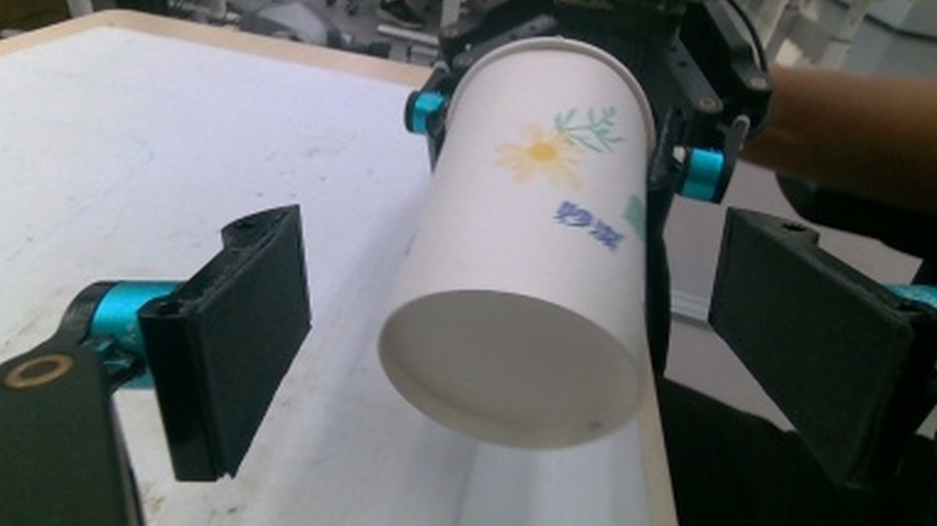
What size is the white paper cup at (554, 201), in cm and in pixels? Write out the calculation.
True size ≈ 10.2 cm
Endpoints: (489, 438), (597, 50)
Size in pixels = √((597 − 489)² + (438 − 50)²) = 403 px
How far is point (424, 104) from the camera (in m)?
0.185
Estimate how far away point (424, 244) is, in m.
0.112
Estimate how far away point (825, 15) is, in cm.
264.2
